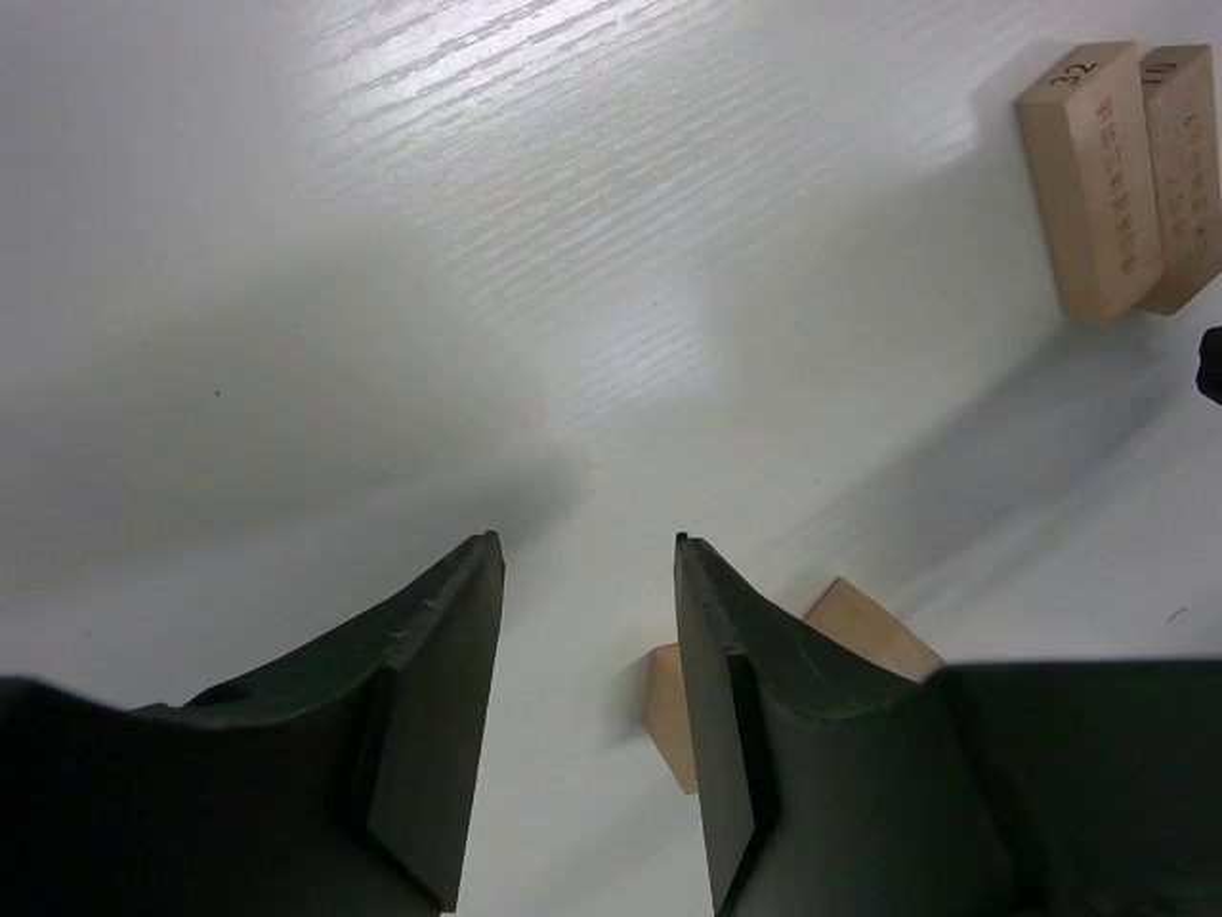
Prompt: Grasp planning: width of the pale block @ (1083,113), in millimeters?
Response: 30

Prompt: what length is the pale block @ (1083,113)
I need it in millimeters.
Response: 77

